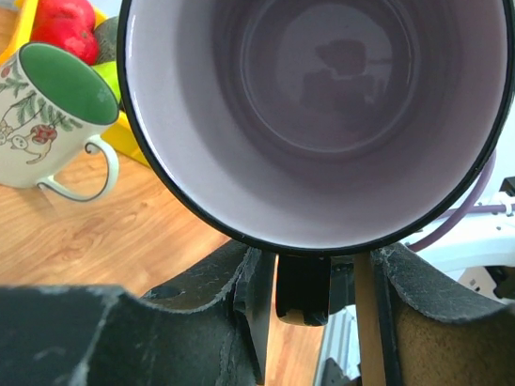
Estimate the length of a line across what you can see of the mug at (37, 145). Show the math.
Actual size ≈ 14.1 cm
Endpoints: (1, 183), (102, 80)
Size in pixels = √((102 - 1)² + (183 - 80)²) = 144 px
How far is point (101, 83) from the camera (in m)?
0.42
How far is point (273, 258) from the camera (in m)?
0.11
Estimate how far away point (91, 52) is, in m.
0.56
